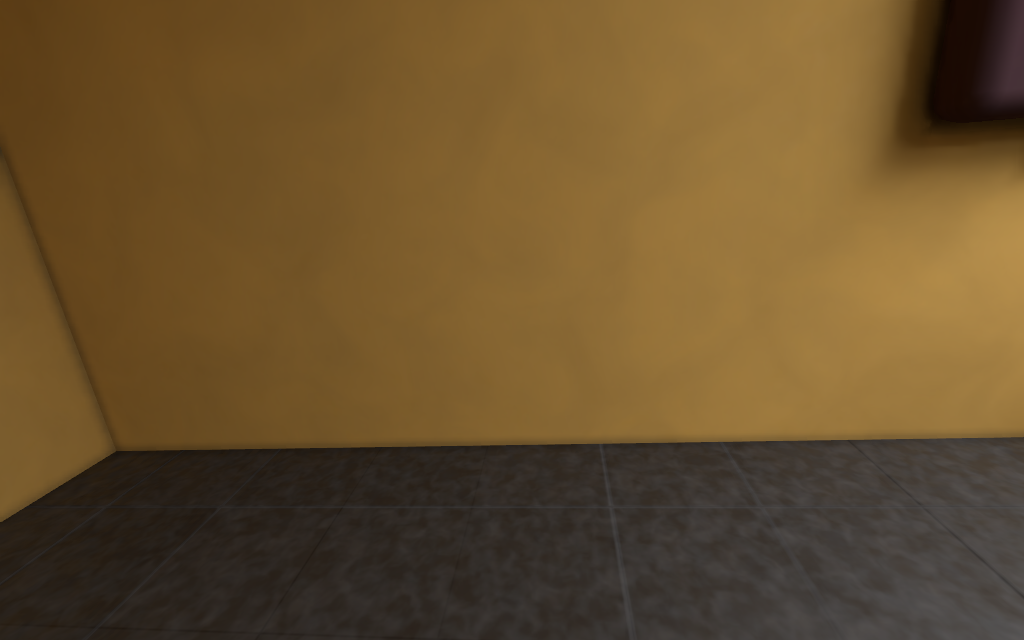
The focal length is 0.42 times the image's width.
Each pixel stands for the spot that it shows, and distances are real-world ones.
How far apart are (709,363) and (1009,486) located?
0.815 m

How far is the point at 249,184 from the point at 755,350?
168.3 cm

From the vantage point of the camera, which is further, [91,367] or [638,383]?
[91,367]

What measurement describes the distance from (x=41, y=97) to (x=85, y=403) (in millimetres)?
1052

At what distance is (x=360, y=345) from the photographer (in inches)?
61.15

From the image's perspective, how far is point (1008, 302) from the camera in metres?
1.314

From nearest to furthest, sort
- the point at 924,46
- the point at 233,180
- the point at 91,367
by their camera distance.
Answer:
the point at 924,46 → the point at 233,180 → the point at 91,367

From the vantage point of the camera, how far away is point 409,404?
5.262ft

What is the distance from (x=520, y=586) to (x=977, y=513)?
1.175 m

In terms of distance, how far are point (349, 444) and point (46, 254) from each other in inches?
48.36

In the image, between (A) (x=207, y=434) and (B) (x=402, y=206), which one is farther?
(A) (x=207, y=434)

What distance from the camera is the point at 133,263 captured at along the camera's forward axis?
5.060ft

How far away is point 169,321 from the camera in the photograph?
159.6 centimetres

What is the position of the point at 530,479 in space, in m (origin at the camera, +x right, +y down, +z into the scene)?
(0.058, 0.502, 1.418)

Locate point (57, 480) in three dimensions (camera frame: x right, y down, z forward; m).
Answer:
(-1.595, 0.563, 1.583)

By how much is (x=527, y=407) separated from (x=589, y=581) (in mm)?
614

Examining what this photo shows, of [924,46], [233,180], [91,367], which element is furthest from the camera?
[91,367]

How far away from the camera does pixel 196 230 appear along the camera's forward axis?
1.485 m

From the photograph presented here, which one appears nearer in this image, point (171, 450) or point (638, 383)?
point (638, 383)

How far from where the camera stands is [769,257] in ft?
4.396

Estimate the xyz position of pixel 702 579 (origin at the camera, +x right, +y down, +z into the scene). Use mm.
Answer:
(433, 590, 1026)

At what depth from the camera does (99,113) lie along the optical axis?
1.401 metres

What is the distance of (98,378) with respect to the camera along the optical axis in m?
1.697
